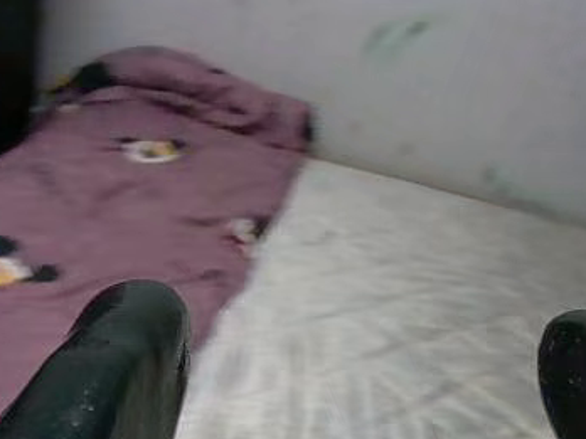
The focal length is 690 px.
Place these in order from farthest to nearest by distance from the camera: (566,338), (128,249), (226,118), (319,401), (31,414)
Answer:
(226,118)
(128,249)
(319,401)
(566,338)
(31,414)

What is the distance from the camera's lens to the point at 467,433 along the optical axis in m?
0.73

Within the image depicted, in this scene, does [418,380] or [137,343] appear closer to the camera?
[137,343]

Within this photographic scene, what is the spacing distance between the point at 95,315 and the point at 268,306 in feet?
2.66

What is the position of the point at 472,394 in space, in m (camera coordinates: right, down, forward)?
(0.217, 0.212, 0.800)

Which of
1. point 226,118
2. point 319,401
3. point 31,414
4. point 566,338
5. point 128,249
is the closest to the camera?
point 31,414

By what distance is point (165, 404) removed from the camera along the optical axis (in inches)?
3.50

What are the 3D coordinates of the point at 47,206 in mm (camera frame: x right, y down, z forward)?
(-342, -17, 976)

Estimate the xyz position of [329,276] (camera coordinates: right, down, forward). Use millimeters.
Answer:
(53, 85, 1004)

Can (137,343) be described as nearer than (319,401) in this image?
Yes

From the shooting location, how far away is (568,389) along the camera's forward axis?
92 millimetres

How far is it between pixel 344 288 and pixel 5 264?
0.45 m

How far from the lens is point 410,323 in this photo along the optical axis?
922 millimetres

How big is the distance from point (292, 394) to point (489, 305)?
1.387 feet

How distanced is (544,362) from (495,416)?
0.73 m

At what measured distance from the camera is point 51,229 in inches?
36.46

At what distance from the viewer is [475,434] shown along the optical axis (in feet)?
2.40

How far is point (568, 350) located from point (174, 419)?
5.7 cm

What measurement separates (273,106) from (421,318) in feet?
1.99

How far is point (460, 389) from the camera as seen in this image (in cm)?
80.3

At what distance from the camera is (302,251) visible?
3.487ft

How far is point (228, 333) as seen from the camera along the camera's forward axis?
0.82 meters
